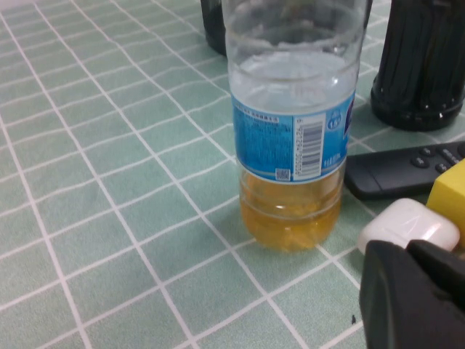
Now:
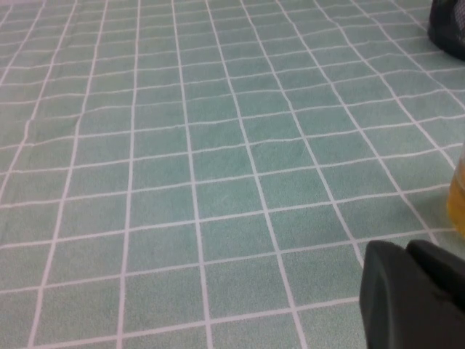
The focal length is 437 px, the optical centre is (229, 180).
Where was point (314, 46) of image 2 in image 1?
[97, 72]
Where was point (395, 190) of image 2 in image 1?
[196, 214]
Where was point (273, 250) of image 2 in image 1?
[75, 326]
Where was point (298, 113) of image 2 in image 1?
[88, 150]
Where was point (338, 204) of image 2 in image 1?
[141, 246]
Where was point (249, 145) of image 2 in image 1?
[35, 202]
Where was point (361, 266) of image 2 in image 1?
[172, 311]
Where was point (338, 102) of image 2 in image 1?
[129, 129]
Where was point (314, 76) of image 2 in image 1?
[100, 105]
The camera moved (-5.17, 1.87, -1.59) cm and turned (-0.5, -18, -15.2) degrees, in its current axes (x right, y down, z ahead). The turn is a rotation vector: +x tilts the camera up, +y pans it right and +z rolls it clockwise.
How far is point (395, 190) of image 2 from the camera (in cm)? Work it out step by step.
In image 1: (196, 214)
Lens distortion: small
With the camera's turn undone = (196, 214) rotated by (0.5, 18, 15.2) degrees = (326, 219)
Parallax in x = 326 - 395 = -69 px
Pixels from centre = 326 - 229 = 97 px
Depth = (focal length * move right - pixels from centre * move ahead) / parallax = (437 * (-5.17) - 97 * (-1.59)) / (-69) = (-2259.29 - (-154.23)) / (-69) = -2105.06 / (-69) = 30.5 cm
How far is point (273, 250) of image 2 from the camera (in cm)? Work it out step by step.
In image 1: (75, 326)
Lens distortion: small
With the camera's turn undone = (75, 326) rotated by (0.5, 18, 15.2) degrees = (187, 287)
Parallax in x = 187 - 273 = -86 px
Pixels from centre = 187 - 229 = -42 px
Depth = (focal length * move right - pixels from centre * move ahead) / parallax = (437 * (-5.17) - (-42) * (-1.59)) / (-86) = (-2259.29 - 66.78) / (-86) = -2326.07 / (-86) = 27.0 cm
